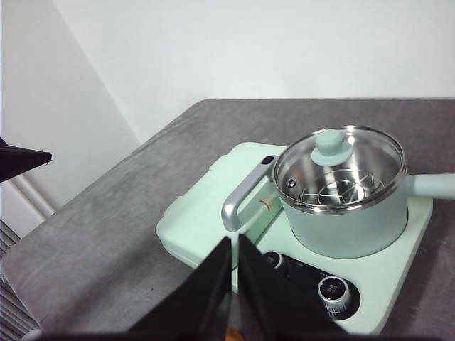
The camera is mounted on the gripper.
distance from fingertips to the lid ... 28.9 cm.
